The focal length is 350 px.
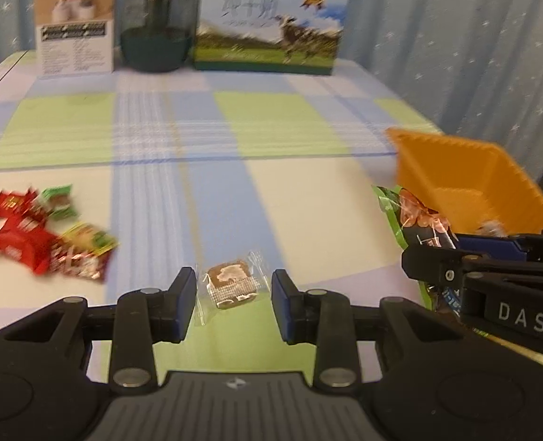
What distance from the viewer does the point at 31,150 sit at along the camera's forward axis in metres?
0.335

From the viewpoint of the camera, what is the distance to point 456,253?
0.525ft

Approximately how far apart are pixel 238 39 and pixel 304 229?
1.296 ft

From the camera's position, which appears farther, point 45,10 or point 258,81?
point 258,81

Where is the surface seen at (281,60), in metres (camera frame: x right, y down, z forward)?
(0.023, -0.293, 0.605)

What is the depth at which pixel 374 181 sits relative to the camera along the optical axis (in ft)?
1.377

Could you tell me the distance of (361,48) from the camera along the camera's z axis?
0.813m

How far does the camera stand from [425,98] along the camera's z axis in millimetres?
895

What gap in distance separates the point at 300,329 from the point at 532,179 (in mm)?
1271

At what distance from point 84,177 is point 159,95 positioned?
0.210 metres

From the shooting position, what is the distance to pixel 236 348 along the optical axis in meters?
0.237

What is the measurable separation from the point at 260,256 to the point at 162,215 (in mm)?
97

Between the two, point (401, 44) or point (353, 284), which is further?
point (401, 44)

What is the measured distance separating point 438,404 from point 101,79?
596mm

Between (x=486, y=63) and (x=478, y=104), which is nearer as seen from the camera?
(x=486, y=63)

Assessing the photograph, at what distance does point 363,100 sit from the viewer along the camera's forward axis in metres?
0.600

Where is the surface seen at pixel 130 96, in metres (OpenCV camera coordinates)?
(-0.203, -0.178, 0.461)

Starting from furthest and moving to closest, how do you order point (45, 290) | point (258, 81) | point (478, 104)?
point (478, 104)
point (258, 81)
point (45, 290)

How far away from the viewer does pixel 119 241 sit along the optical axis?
0.921 ft

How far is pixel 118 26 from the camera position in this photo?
48.3 cm

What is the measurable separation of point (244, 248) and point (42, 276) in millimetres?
173

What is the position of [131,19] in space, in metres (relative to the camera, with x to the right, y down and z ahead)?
(-0.222, -0.325, 0.471)

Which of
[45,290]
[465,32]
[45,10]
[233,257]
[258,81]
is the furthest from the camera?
[465,32]
